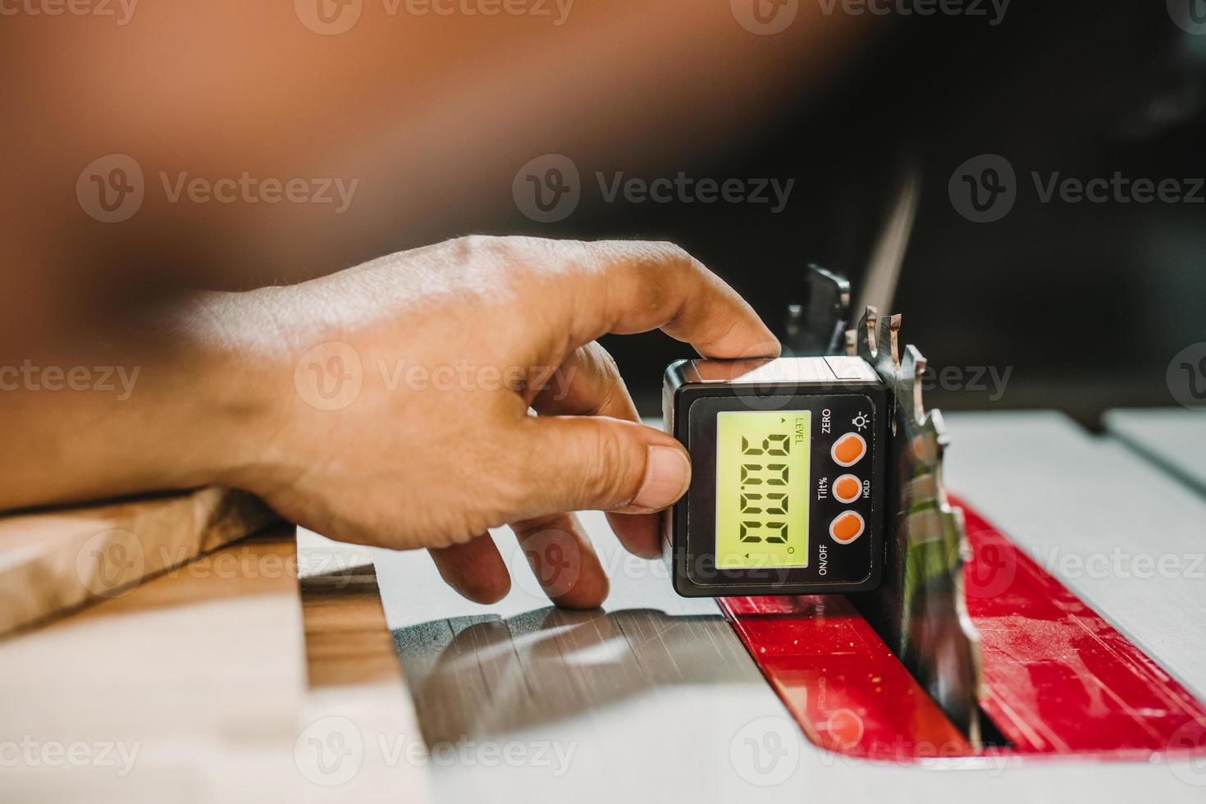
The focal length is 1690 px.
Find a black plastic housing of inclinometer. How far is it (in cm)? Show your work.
Pixel: (778, 477)
Endpoints: (769, 592), (785, 358)
Apparent size = √((785 − 769)² + (592 − 358)²) = 235 px
Real size ≈ 6.2 cm
Distance = focal length × real size / apparent size = 1690 × 6.2 / 235 = 44.6 cm
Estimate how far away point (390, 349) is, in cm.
42.6
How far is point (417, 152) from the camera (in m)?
0.639
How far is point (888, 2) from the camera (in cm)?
64.6
